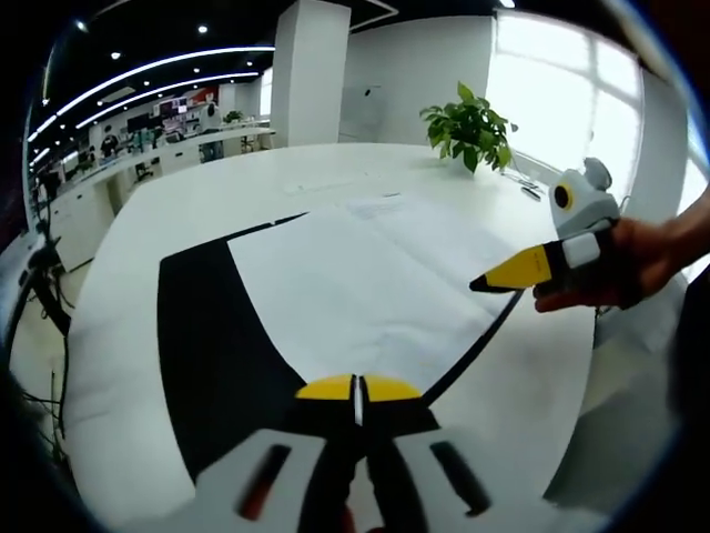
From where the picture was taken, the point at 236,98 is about 4.979m away.
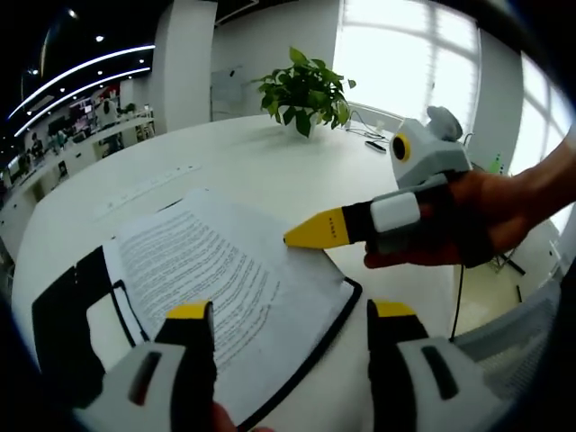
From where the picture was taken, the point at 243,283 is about 0.182m away.
